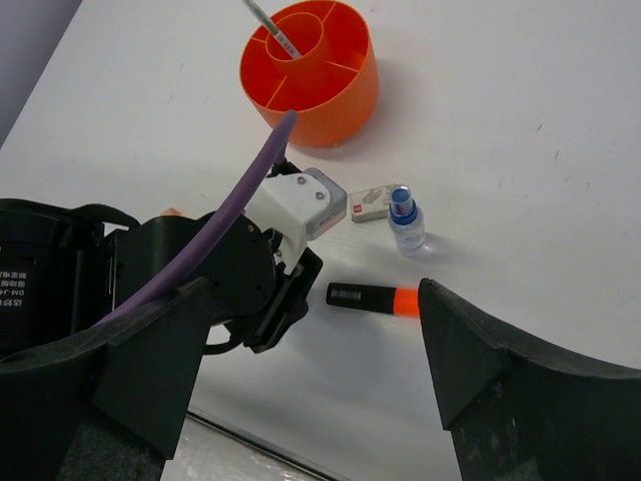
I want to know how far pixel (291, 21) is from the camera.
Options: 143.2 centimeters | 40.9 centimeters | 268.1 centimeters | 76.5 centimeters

40.9 centimeters

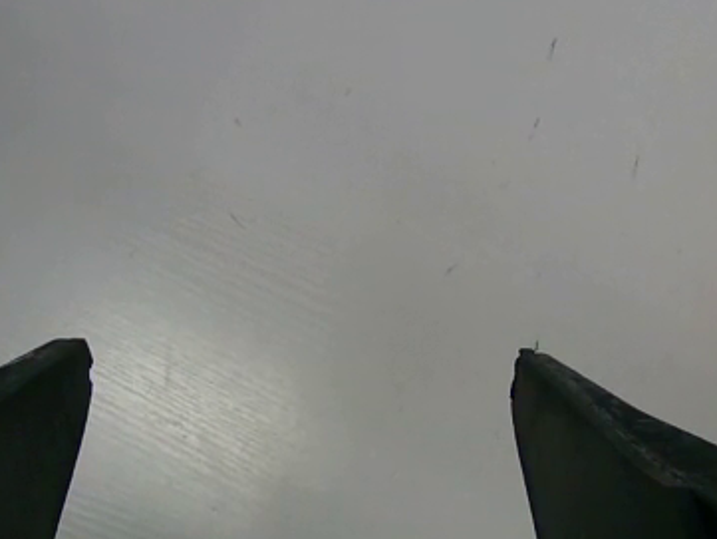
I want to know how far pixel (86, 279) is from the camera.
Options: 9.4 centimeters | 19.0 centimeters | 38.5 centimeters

38.5 centimeters

